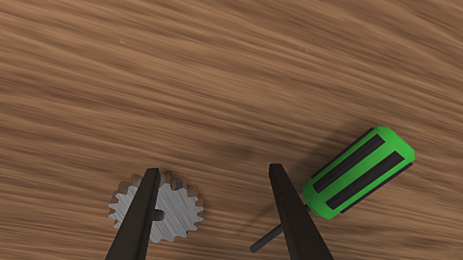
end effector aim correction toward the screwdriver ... 0.067 m right; 0.000 m down
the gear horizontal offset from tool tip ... 0.025 m left
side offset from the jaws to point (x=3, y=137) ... 0.102 m left
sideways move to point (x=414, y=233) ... 0.143 m right
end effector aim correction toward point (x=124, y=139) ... 0.045 m left; 0.012 m up
